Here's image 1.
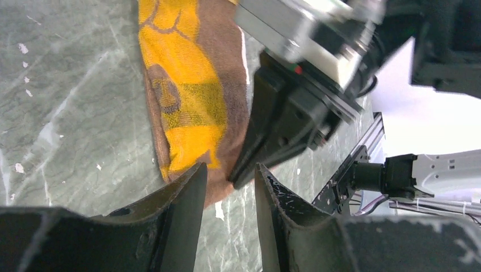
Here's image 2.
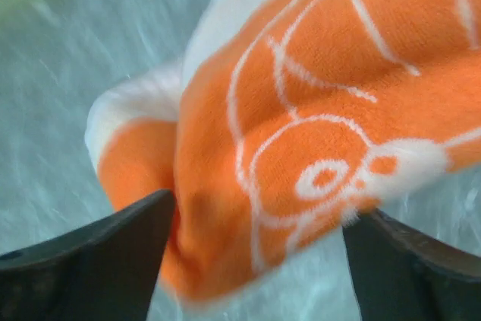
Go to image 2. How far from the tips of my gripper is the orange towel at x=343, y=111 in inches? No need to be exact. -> about 2 in
